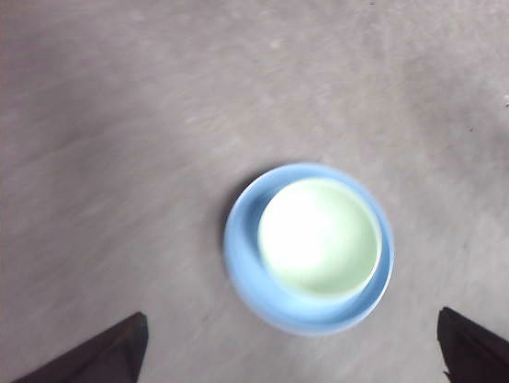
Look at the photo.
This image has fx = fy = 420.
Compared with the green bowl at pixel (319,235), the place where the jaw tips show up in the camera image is lower.
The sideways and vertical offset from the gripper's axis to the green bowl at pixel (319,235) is 29 mm right and 122 mm down.
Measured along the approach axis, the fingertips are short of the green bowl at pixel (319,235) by 363 mm.
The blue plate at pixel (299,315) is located 350 mm from the end effector's fingertips.
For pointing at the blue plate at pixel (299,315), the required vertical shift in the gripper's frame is down.
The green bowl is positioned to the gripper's right.
